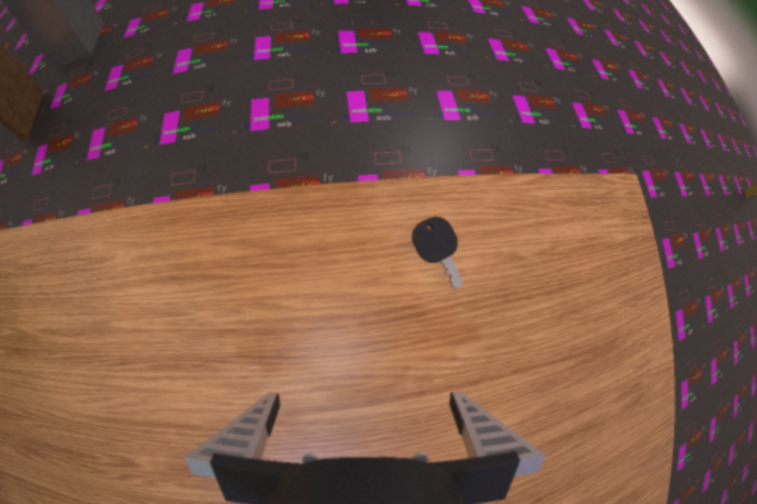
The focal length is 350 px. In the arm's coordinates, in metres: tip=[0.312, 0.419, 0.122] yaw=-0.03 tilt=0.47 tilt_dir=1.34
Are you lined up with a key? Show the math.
Key: at (438, 245)
Spot straight below the gripper: (358, 389)
Error right in the picture ≈ 0.048 m
Error up in the picture ≈ 0.084 m
Picture right, in the arm's axes = (cos(yaw), sin(yaw)) = (cos(-0.03), sin(-0.03)) = (1.000, -0.030)
Picture up, in the arm's axes = (-sin(yaw), cos(yaw)) = (0.030, 1.000)
Move = error right × picture right + error up × picture up = 0.048 × (1.000, -0.030) + 0.084 × (0.030, 1.000) = (0.051, 0.083) m
Goal = tip + move = (0.312, 0.419) + (0.051, 0.083) = (0.363, 0.502) m
Distance to move = √(0.051² + 0.083²) = 0.097 m
Lined up (within 0.02 m)? 0.097 ≥ 0.02, so no
